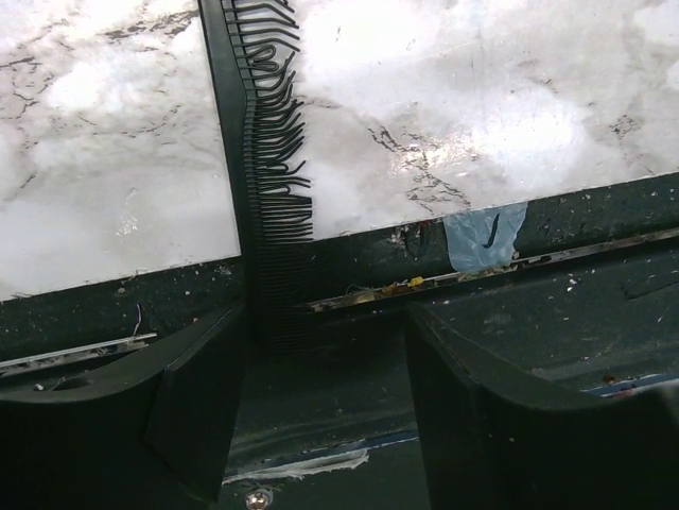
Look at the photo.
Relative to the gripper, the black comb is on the left.
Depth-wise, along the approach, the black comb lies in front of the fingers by 34 mm.
